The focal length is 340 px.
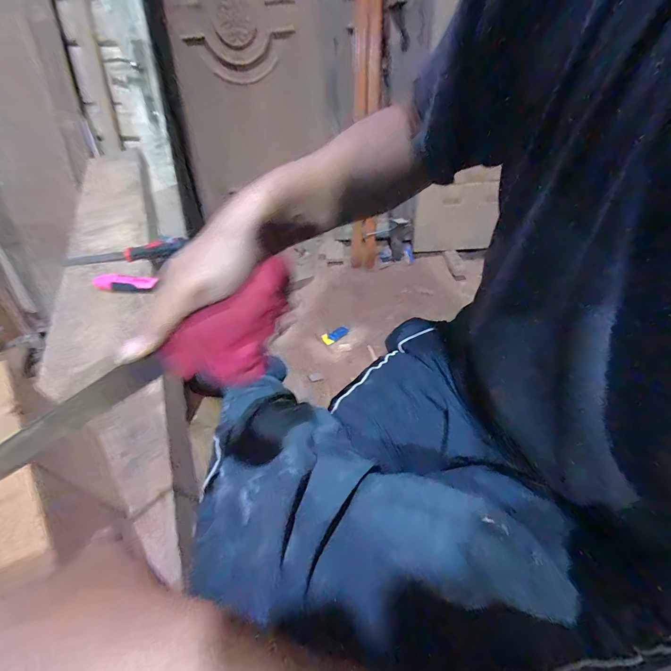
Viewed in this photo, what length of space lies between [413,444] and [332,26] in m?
1.496

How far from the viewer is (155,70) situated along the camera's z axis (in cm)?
127.5

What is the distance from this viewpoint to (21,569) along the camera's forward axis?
0.536 ft

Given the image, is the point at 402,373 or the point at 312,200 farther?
the point at 402,373

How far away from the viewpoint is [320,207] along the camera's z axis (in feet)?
0.963

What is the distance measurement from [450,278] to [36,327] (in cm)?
211.7

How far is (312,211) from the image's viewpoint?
28.9cm

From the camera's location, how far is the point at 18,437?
195mm

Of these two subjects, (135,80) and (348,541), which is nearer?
(348,541)

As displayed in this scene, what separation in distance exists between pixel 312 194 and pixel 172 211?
1405 mm

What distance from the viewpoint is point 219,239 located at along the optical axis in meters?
0.231

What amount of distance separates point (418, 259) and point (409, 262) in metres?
0.046

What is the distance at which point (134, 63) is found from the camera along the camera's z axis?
1.212 metres

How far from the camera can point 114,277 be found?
0.504 metres

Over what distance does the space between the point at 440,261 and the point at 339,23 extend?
40.69 inches

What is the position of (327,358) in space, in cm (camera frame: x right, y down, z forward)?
(-3.4, 9.7, 141.3)

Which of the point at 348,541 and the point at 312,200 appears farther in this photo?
the point at 312,200

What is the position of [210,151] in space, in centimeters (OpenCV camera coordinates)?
(-43.0, -63.2, 116.7)

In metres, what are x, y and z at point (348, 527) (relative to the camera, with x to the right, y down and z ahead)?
(0.009, 0.137, 0.243)

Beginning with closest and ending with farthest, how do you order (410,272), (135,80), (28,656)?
(28,656), (135,80), (410,272)

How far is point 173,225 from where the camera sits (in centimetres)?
148.9

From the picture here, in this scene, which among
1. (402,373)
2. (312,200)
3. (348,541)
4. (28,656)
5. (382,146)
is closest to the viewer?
(28,656)

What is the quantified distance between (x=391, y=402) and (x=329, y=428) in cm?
9.7
